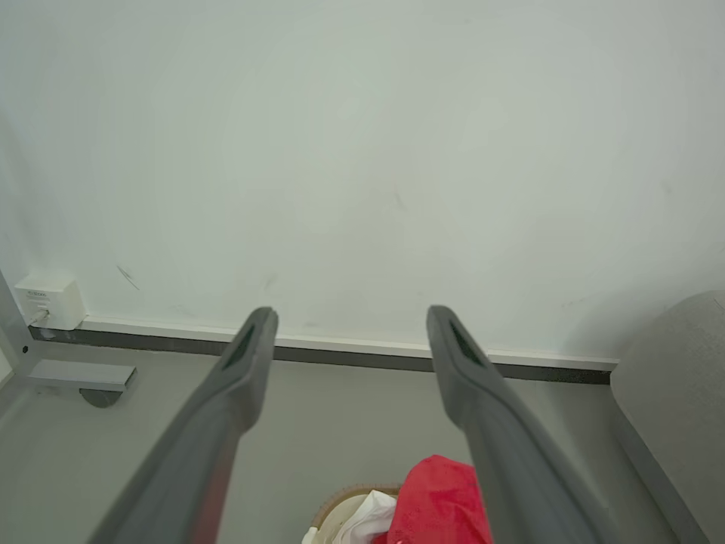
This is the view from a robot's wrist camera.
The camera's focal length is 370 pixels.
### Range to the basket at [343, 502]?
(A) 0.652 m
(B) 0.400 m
B

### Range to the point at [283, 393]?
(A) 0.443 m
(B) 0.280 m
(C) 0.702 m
C

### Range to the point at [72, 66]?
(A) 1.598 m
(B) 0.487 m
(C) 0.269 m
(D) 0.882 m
B

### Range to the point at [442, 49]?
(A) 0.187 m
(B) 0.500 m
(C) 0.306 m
B

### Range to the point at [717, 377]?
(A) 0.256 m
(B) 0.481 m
B

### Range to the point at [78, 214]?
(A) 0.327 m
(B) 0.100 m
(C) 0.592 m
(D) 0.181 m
C

